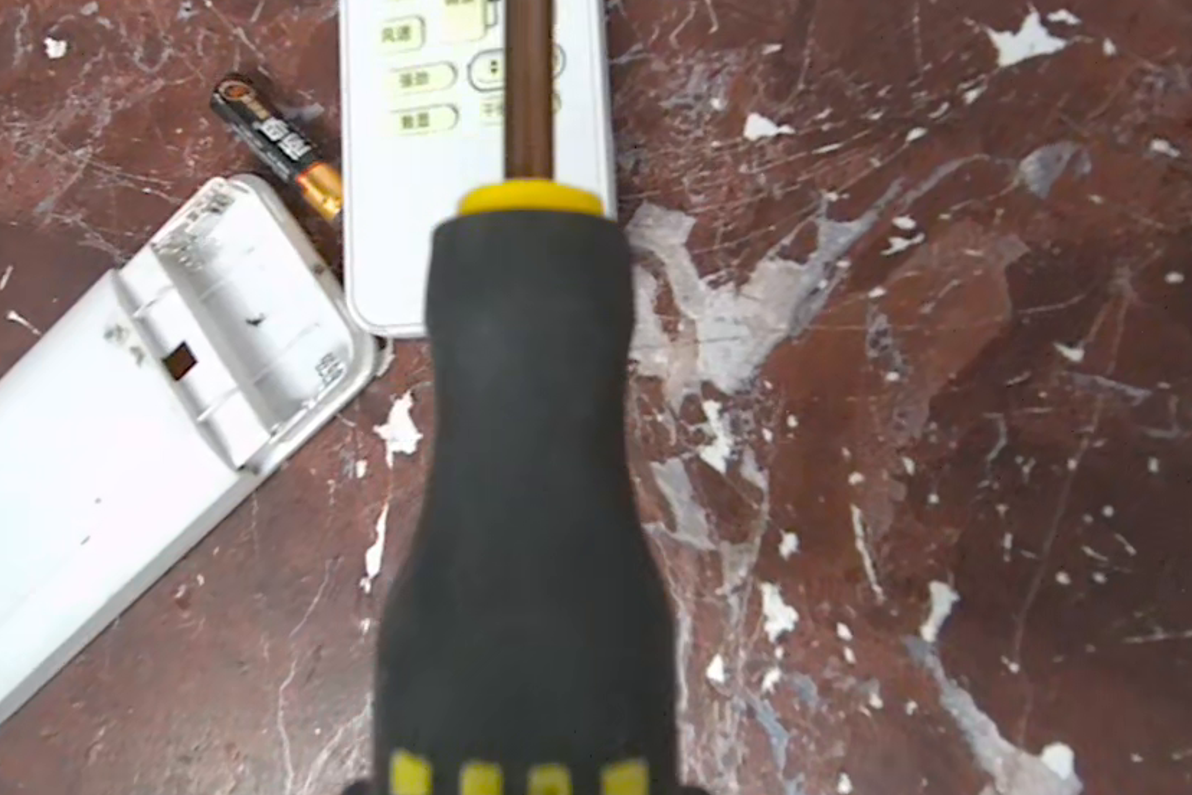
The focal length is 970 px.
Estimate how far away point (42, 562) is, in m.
0.21
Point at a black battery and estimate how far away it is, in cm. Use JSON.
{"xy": [280, 146], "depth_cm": 21.2}
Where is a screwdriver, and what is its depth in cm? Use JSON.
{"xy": [521, 480], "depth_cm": 7.6}
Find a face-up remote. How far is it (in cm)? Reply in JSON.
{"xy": [452, 2], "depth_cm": 19.6}
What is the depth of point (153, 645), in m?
0.22
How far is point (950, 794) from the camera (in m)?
0.17
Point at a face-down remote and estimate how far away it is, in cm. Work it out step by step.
Position in the image: (111, 451)
Edges: (10, 368), (183, 553)
Span in the image = √((183 - 10)² + (553 - 368)²) = 253 px
Physical span ≈ 5.5 cm
Depth = focal length × physical span / span in the image = 970 × 5.5 / 253 = 21.1 cm
